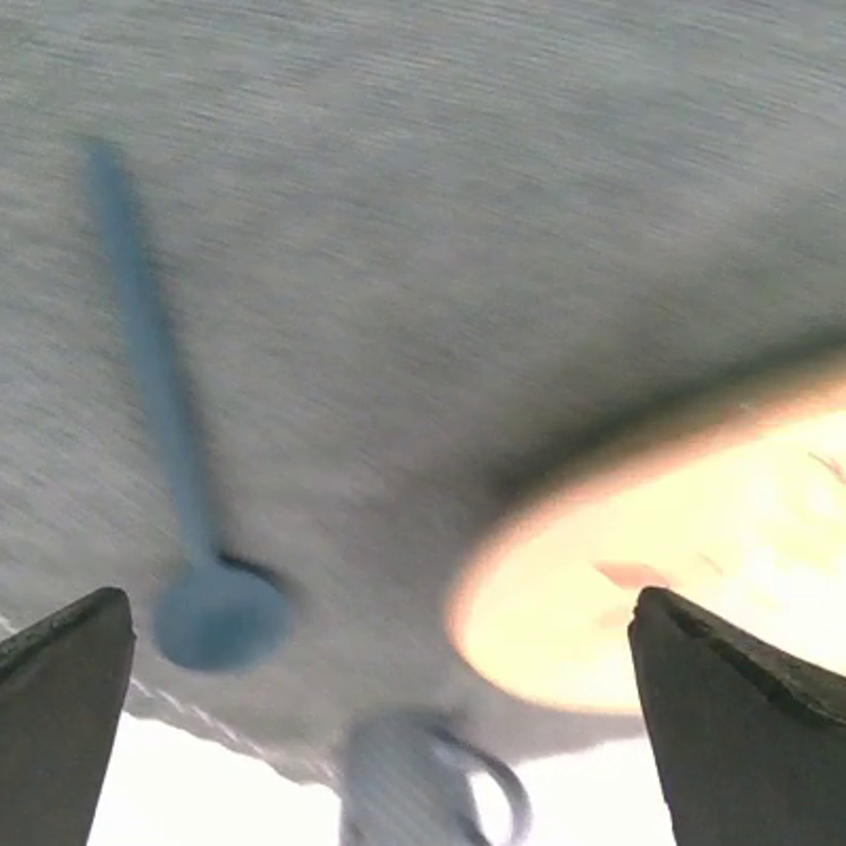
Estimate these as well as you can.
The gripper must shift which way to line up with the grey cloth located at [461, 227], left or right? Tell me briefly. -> The grey cloth? right.
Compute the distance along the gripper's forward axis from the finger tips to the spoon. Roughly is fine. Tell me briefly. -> 65 mm more.
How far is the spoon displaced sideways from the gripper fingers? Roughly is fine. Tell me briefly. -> 54 mm left, roughly.
